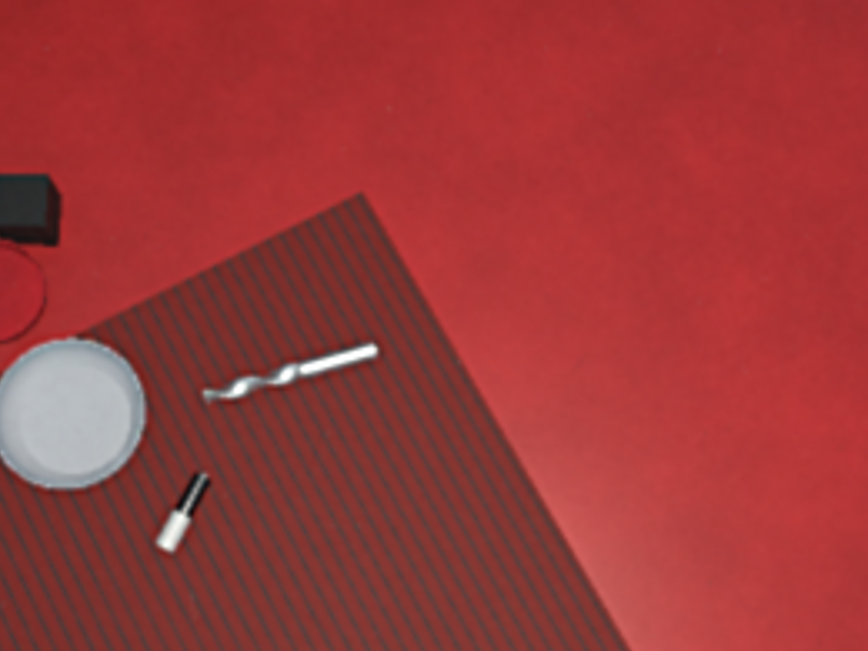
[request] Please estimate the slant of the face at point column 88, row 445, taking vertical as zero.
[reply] 90 degrees
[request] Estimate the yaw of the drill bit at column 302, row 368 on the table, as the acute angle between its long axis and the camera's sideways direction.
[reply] 18 degrees
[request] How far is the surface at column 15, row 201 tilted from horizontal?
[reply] 0 degrees
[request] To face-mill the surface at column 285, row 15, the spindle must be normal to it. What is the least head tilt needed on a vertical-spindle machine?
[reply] 0 degrees
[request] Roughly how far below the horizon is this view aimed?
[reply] 73 degrees
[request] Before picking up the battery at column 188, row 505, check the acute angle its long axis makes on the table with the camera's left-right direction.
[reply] 64 degrees
